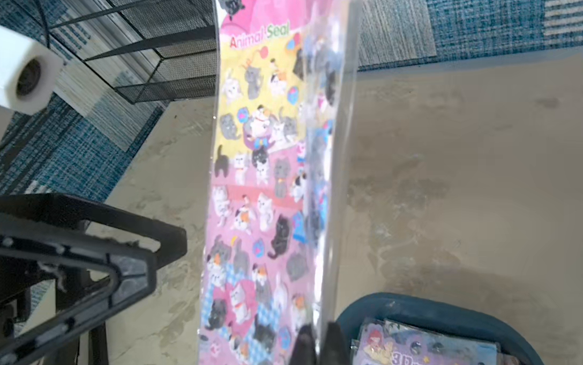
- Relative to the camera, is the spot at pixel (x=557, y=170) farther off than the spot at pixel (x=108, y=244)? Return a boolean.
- true
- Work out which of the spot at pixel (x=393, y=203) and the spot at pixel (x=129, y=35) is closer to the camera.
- The spot at pixel (x=393, y=203) is the nearer one.
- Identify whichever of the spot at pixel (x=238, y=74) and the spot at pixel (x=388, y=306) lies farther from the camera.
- Looks like the spot at pixel (x=388, y=306).
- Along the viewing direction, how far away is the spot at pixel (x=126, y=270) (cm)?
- Close to 15.1cm.
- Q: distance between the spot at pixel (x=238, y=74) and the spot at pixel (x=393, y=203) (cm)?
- Around 33.3cm.
